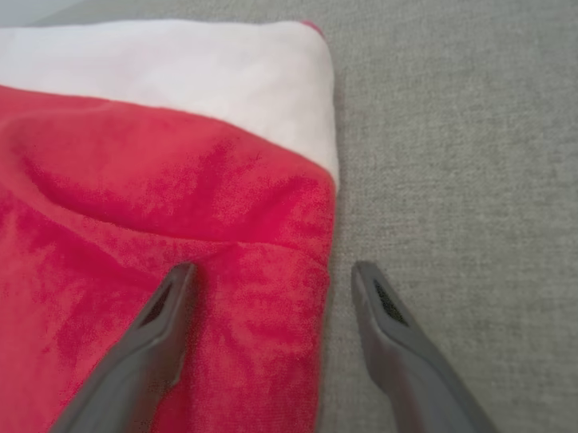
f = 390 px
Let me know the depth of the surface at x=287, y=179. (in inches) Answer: 3.9 inches
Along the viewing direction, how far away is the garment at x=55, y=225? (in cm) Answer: 10.4 centimeters
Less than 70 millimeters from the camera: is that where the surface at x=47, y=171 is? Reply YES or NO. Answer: NO
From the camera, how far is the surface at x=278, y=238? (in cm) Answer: 9.7 centimeters
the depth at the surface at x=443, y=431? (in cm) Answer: 6.1 centimeters
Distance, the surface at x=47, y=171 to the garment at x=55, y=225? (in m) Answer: 0.015 meters
